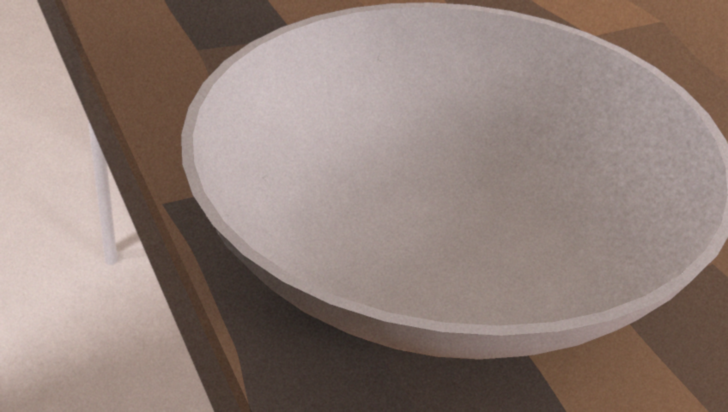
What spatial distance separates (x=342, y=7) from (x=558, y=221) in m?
0.146

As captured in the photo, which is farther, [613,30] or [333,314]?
[613,30]

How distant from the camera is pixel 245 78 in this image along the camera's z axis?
13.04 inches

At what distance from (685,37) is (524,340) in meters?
0.222

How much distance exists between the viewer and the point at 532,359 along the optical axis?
296mm

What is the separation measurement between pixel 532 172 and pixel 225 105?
3.85 inches

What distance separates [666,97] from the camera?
331mm

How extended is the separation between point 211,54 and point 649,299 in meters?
0.203

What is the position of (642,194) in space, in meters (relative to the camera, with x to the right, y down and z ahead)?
(0.080, -0.003, 0.326)

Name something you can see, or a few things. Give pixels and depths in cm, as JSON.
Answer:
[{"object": "bowl", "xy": [458, 177], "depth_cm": 34.9}]

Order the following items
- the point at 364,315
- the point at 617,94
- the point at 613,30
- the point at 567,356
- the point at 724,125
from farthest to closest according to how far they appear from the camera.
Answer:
the point at 613,30 > the point at 724,125 > the point at 617,94 > the point at 567,356 > the point at 364,315

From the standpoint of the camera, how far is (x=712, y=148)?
31.0 cm

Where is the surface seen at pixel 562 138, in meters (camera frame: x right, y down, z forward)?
(0.062, -0.021, 0.351)

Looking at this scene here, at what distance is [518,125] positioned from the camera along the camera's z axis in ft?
1.173

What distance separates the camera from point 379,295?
30.6 centimetres

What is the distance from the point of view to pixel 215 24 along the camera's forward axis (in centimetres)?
42.1

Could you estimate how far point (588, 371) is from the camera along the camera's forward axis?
0.965 ft

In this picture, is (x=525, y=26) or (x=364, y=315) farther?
(x=525, y=26)
